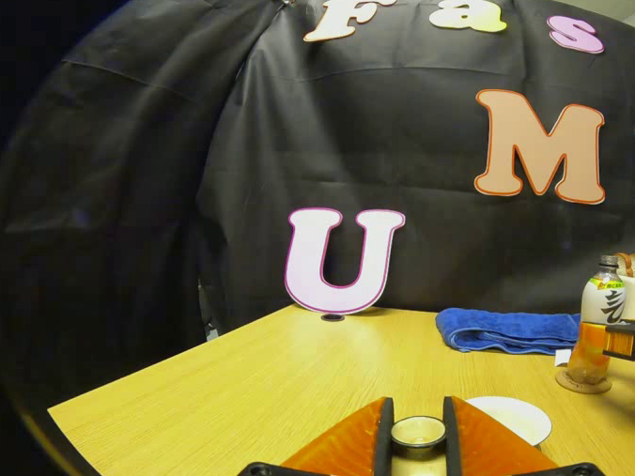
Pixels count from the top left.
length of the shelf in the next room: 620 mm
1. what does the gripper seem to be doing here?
it seems to be holding a small round object over the table, maybe to move or place it.
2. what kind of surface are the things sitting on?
they're on a light wood tabletop.
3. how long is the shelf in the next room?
the shelf in the next room is 620 mm long.
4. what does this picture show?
a gripper with orange fingers holds a small round object over a light wooden table with a blue towel, a white round item and a bottle of amber drink, in front of a black sheet decorated with big colourful letters.
5. Judging from the image, how far is the point at (418, 433) from point (209, 117), in metres? No need to be exact.
0.93 m
6. what depth is point (615, 457) at
Measure in metres. No need to be exact.
0.09 m
